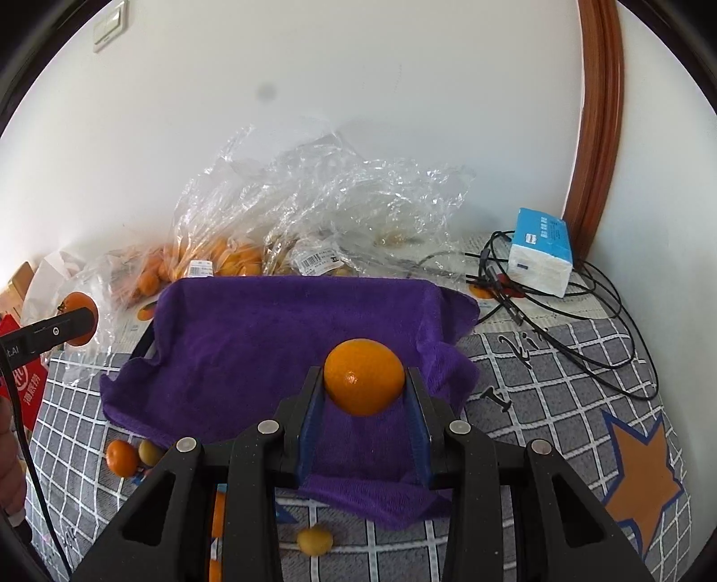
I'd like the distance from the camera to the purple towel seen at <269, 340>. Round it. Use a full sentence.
Along the camera's viewing axis, the purple towel seen at <269, 340> is 28 cm out.

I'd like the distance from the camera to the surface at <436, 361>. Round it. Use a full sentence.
The z-distance from the camera to the surface at <436, 361> is 21 cm.

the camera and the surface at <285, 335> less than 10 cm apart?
No

